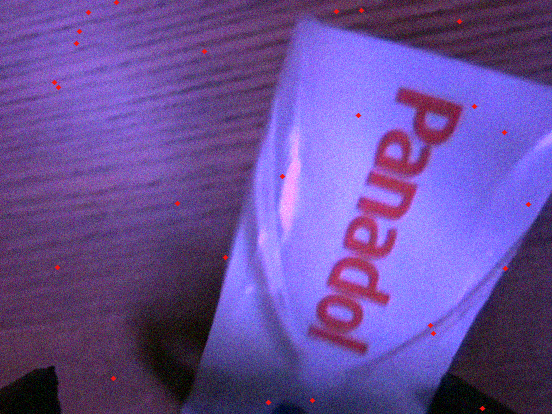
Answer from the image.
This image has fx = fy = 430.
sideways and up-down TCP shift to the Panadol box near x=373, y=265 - Right 2.5 cm and up 3.3 cm
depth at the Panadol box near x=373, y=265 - 7.9 cm
